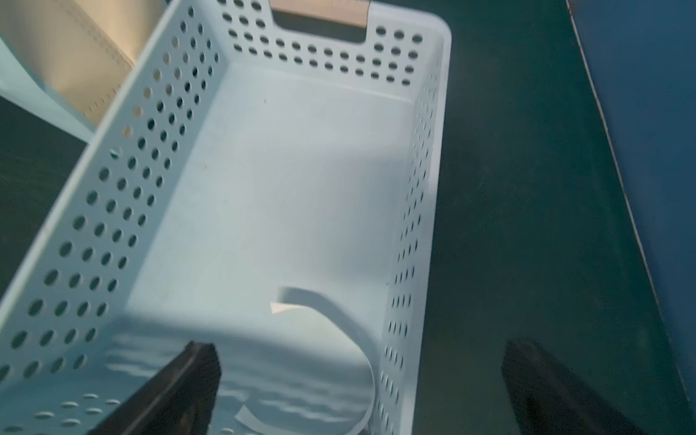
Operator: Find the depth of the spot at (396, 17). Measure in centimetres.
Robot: Around 23.4 centimetres.
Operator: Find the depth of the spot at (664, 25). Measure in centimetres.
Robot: Around 26.7 centimetres.
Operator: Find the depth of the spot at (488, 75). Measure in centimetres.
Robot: Around 32.0 centimetres.
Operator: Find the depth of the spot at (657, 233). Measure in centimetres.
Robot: Around 27.5 centimetres.
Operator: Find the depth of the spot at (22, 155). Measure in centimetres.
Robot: Around 27.5 centimetres.
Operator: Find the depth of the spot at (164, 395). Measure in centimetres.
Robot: Around 7.2 centimetres.
